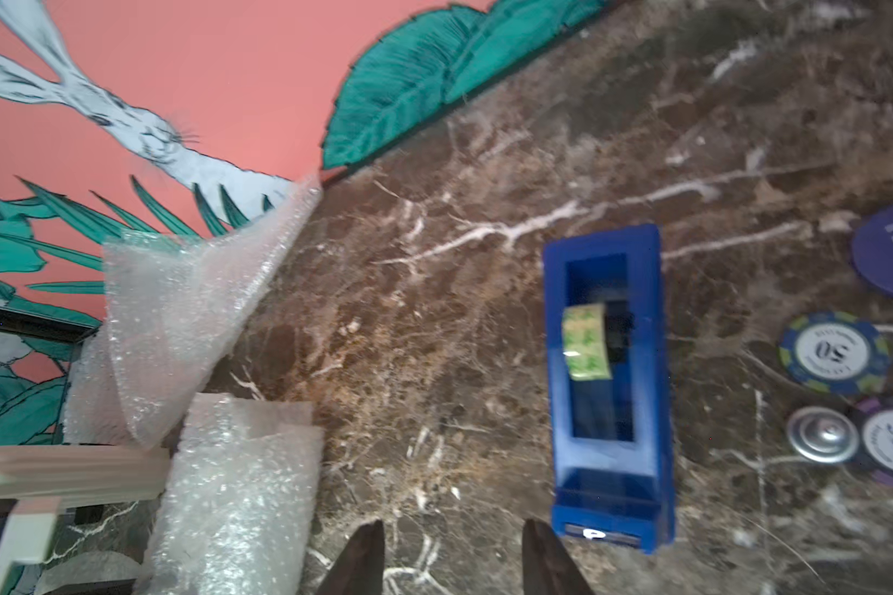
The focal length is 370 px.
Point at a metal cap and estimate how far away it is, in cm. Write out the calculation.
Pixel: (820, 436)
Endpoints: (815, 461), (829, 408)
Size in pixels = √((829 − 815)² + (461 − 408)²) = 55 px
Actual size ≈ 2.5 cm
Depth = focal length × actual size / size in pixels = 370 × 2.5 / 55 = 16.8 cm
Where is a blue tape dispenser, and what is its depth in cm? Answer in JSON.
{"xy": [611, 384], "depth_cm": 18.3}
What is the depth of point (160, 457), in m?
0.445
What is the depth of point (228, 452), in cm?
28.4
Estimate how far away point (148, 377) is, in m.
0.419
